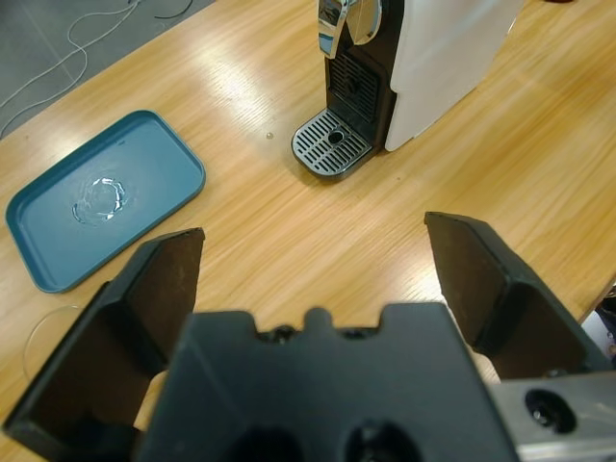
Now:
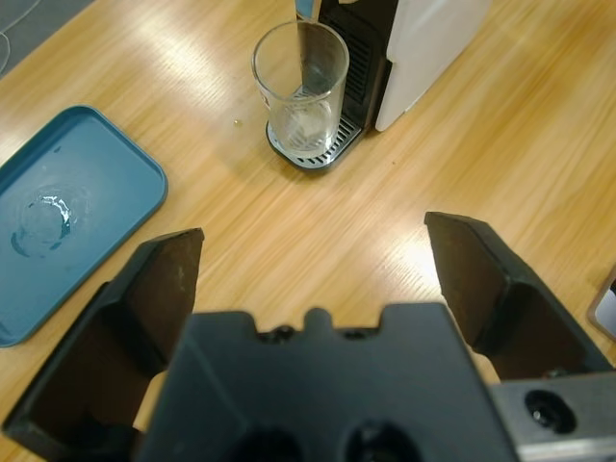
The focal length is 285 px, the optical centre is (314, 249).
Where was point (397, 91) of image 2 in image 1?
[403, 117]
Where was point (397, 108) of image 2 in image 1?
[405, 133]
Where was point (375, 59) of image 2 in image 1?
[382, 89]
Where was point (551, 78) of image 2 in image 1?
[554, 118]
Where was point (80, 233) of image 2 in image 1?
[129, 209]
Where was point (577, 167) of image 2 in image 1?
[572, 198]
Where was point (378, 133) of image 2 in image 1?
[388, 152]
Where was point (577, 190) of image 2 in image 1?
[569, 218]
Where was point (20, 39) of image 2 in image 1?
[94, 55]
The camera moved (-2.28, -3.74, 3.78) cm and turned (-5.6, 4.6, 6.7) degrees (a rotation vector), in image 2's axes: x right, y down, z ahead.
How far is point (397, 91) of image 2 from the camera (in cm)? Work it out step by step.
In image 1: (403, 117)
Lens distortion: small
With the camera's turn undone = (403, 117) rotated by (5.6, -4.6, -6.7) degrees = (364, 76)
Disparity in x = 364 - 397 = -33 px
Pixels from centre = 364 - 314 = 50 px
Depth = (focal length * move right - pixels from centre * move ahead) / disparity = (285 * (-2.28) - 50 * 3.78) / (-33) = (-649.8 - 189) / (-33) = -838.8 / (-33) = 25.4 cm
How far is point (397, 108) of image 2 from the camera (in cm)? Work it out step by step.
In image 1: (405, 133)
Lens distortion: small
With the camera's turn undone = (405, 133) rotated by (5.6, -4.6, -6.7) degrees = (368, 93)
Disparity in x = 368 - 397 = -29 px
Pixels from centre = 368 - 314 = 54 px
Depth = (focal length * move right - pixels from centre * move ahead) / disparity = (285 * (-2.28) - 54 * 3.78) / (-29) = (-649.8 - 204.12) / (-29) = -853.92 / (-29) = 29.4 cm
